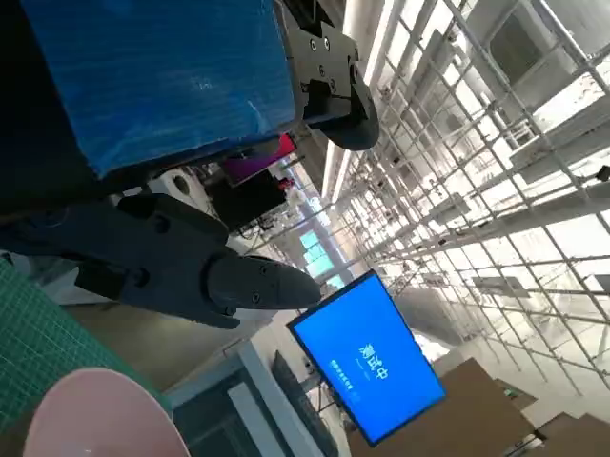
Who's closer to the camera, pixel column 535, row 115 or pixel column 17, row 325? Reply in plain English.
Answer: Pixel column 17, row 325, it seems.
camera to pixel column 583, row 82 distance pls
Reply in plain English.
Answer: 2.49m, roughly.
Please estimate how far pixel column 601, row 310 lies from pixel column 535, row 115. Reply in plain English.
Answer: 1.96m or so.
What is the distance between the camera and pixel column 543, row 137? Reply in plain English.
Answer: That's 2.96m.
